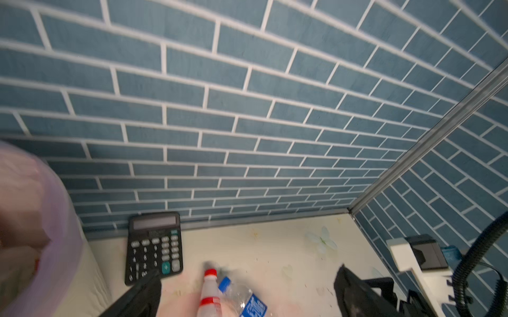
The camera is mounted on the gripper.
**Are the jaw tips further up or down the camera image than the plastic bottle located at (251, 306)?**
up

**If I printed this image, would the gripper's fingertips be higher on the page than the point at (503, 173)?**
no

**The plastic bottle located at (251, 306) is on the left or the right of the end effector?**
right

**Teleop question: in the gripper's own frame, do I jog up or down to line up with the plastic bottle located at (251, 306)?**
down

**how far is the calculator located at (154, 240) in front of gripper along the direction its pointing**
about 26.8 centimetres

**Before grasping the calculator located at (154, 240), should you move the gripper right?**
no

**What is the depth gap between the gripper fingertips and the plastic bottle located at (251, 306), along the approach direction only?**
about 16.1 centimetres

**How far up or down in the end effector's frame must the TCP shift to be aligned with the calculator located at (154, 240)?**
down by 25.1 centimetres

